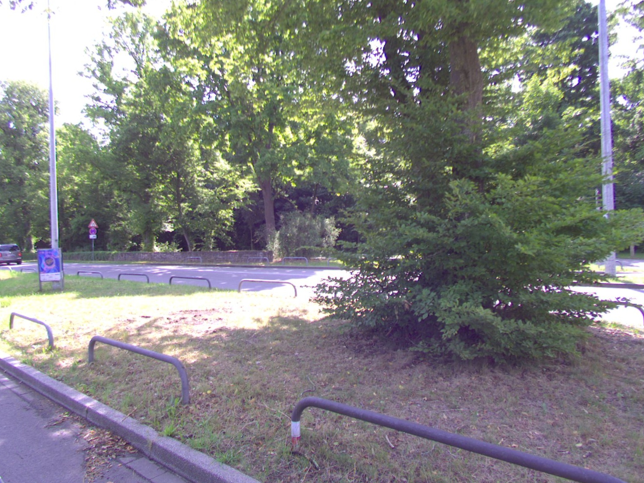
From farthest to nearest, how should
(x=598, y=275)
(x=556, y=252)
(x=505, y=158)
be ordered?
(x=505, y=158)
(x=598, y=275)
(x=556, y=252)

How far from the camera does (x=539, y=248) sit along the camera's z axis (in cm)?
345

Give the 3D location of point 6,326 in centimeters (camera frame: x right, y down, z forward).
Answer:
(-528, 138, 653)

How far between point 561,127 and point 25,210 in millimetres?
60366

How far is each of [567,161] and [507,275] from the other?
1577 millimetres

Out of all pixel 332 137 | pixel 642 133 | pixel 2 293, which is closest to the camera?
pixel 332 137

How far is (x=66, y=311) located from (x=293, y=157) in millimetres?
17536

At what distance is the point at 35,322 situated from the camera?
281 inches

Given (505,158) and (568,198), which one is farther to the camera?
(505,158)

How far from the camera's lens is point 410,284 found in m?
5.51

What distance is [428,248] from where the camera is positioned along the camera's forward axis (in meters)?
4.72

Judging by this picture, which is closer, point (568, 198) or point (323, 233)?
point (568, 198)

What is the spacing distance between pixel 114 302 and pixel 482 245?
25.5 feet

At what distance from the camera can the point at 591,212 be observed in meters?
3.78

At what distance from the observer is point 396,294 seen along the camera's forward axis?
4.87 m

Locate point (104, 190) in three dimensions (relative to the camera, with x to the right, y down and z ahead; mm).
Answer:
(-19324, -4410, 35300)

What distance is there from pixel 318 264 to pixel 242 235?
26951 millimetres

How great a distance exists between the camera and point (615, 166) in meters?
4.27

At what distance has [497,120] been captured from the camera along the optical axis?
169 inches

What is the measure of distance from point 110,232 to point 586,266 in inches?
1634

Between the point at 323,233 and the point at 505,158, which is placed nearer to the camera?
the point at 505,158

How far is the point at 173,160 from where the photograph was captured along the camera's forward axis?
28.4 m

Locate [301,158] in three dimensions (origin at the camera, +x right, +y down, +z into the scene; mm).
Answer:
(-1252, -4740, 24310)
